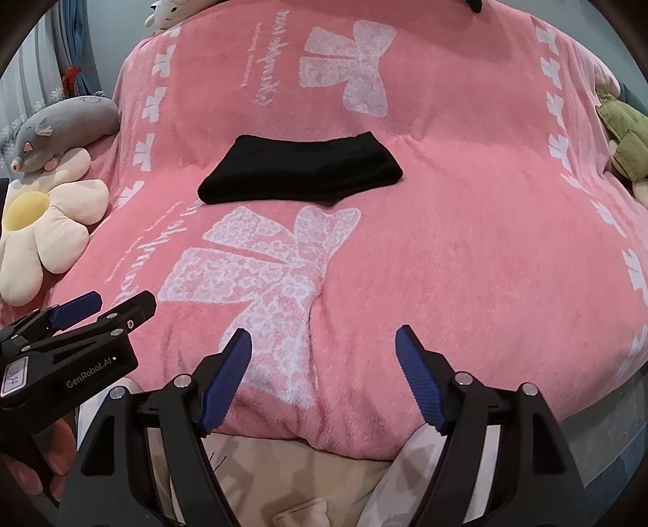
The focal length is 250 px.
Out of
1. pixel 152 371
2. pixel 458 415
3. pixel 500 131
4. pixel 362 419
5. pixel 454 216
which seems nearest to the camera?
pixel 458 415

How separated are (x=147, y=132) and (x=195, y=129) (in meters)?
0.193

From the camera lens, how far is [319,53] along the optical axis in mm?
438

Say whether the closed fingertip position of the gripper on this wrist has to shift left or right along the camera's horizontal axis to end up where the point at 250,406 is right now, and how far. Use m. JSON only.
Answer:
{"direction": "left", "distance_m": 0.066}

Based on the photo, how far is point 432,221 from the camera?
0.287 metres

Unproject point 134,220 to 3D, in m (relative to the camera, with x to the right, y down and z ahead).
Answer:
(-0.388, -0.087, 0.402)

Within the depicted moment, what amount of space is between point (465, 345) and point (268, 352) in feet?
0.573

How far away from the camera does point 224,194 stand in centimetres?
37.7

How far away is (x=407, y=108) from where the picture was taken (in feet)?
1.509

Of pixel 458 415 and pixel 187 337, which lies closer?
pixel 458 415

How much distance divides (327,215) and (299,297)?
0.167 meters

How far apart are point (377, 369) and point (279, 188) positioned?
11.63 inches

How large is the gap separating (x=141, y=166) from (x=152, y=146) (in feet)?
0.232

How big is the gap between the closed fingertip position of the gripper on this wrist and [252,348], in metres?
0.111

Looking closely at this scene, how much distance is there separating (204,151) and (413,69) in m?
0.555

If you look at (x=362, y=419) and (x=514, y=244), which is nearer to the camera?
(x=362, y=419)

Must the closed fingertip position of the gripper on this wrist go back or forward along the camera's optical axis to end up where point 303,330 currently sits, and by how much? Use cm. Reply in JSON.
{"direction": "forward", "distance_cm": 10.0}

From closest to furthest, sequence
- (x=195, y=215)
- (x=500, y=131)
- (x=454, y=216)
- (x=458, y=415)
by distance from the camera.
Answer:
(x=458, y=415), (x=454, y=216), (x=195, y=215), (x=500, y=131)

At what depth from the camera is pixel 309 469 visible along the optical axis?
178 mm

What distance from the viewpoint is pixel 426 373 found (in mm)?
79

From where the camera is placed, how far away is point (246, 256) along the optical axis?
0.291 meters

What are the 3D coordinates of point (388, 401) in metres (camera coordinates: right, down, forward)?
(0.055, 0.116, 0.179)

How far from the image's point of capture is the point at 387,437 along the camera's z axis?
6.75 inches

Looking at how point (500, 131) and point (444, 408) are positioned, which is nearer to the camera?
point (444, 408)

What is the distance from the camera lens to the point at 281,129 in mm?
515

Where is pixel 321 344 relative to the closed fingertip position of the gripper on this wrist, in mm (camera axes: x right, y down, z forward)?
(-2, 39, 89)

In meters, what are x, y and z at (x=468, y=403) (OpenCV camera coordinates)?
(0.045, 0.044, 0.057)
